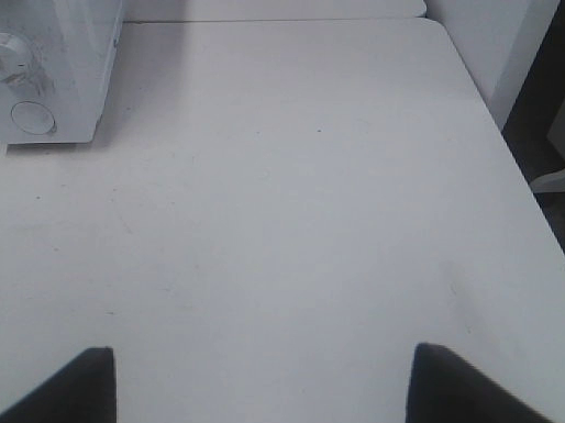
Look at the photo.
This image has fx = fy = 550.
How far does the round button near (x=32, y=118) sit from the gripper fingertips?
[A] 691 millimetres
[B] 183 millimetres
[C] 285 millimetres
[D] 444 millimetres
[D] 444 millimetres
